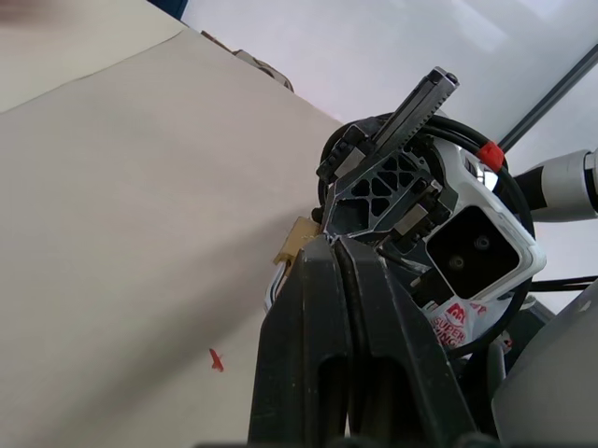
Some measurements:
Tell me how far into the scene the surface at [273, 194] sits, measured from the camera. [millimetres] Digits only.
404
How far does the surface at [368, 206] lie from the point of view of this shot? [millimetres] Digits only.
163
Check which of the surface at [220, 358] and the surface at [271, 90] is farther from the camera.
surface at [271, 90]
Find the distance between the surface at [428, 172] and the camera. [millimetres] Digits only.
174
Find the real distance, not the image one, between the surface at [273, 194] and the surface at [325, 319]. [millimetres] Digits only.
345
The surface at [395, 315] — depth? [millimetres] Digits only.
65
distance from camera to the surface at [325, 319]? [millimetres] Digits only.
64
